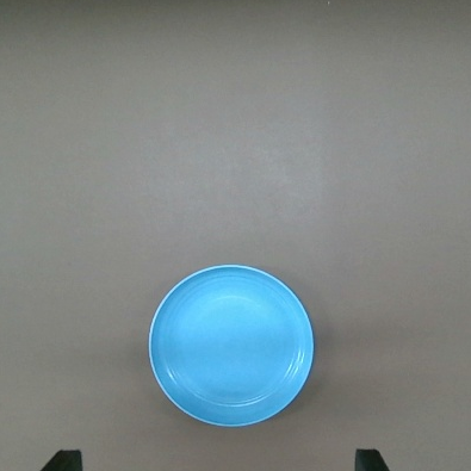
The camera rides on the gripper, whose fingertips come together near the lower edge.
<question>Tell me the along-axis distance from the gripper's tips to the blue plate seen at (230, 345).
A. 26.7cm B. 40.6cm C. 17.6cm</question>
<answer>B. 40.6cm</answer>
